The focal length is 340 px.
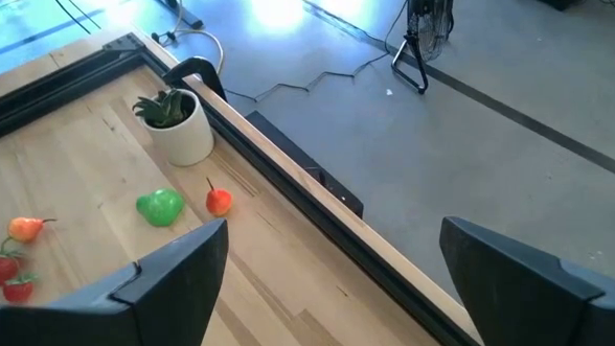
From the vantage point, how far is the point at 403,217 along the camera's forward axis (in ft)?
4.431

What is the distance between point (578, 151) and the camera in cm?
146.9

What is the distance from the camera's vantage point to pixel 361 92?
5.864ft

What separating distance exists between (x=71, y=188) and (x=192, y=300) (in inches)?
18.93

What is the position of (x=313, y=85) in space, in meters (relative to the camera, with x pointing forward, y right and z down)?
(1.851, 0.031, -0.480)

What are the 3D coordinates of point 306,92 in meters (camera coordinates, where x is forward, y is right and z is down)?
(1.821, -0.003, -0.433)

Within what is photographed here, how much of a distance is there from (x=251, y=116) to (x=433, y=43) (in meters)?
1.232

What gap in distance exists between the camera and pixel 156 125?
1.393 ft

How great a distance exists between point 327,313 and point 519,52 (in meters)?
2.106

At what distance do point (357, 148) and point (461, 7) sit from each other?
4.548 feet

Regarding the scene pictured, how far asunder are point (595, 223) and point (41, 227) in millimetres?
1663

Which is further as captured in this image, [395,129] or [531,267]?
[395,129]

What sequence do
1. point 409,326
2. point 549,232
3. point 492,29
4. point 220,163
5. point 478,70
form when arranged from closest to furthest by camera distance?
point 409,326 < point 220,163 < point 549,232 < point 478,70 < point 492,29

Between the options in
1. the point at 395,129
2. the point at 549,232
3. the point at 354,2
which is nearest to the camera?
the point at 549,232

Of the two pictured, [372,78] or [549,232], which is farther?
[372,78]

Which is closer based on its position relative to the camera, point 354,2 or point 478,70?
point 478,70

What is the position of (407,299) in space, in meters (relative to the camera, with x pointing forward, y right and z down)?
(0.328, 0.097, 0.123)

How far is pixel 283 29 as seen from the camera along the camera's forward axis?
218.7 centimetres

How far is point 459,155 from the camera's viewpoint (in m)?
1.503

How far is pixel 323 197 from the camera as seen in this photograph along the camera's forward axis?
0.407m

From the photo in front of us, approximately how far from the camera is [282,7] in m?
2.353

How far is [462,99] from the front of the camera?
1.700 m

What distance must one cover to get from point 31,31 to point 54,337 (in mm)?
3230
